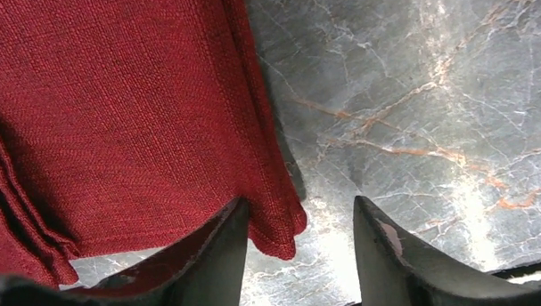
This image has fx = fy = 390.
farther object (the spot at (458, 76) | the spot at (411, 253)): The spot at (458, 76).
camera depth of the spot at (223, 262): 10.3 centimeters.
less depth (the spot at (479, 133) vs the spot at (515, 255)): The spot at (479, 133).
the spot at (284, 278) camera depth: 18.7 centimeters.
range to the spot at (250, 145): 13.0 centimeters.
the spot at (411, 253) to the spot at (515, 255) dist: 11.4 centimeters.
the spot at (250, 145) distance from the spot at (479, 133): 8.2 centimeters.
